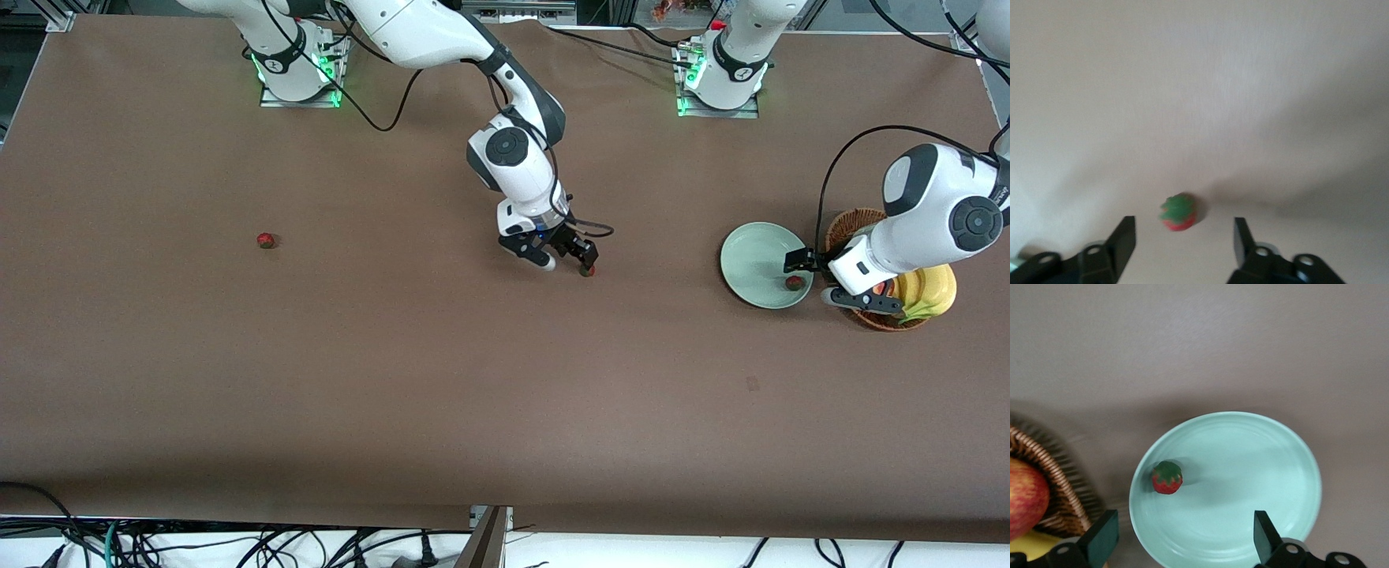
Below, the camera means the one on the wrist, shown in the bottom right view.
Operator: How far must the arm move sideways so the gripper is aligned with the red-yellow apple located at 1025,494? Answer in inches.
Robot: Something like 5.3 in to the left.
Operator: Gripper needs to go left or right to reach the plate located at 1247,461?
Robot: Pretty sure it's right.
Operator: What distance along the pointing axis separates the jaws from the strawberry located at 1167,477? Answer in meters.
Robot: 0.057 m along the approach axis.
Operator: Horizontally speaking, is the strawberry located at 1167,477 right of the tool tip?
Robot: no
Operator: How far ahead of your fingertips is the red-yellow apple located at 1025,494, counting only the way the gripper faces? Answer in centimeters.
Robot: Around 2.4 cm forward.
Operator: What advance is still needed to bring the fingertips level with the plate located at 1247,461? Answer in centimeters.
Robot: 8.8 cm forward.
